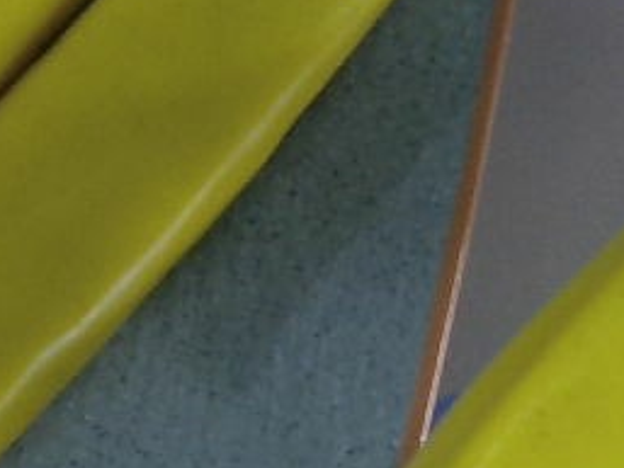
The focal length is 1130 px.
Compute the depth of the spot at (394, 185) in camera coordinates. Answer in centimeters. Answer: It's roughly 20.3 centimetres from the lens.
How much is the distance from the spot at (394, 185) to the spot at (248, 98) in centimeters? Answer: I'd say 3.7 centimetres.
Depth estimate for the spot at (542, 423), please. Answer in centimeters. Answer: I'd say 12.6 centimetres.
